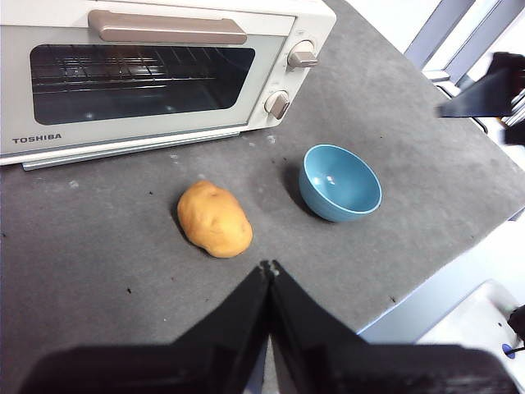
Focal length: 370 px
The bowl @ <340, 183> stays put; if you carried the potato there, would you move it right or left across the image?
right
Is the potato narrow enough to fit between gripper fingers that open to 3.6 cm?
no
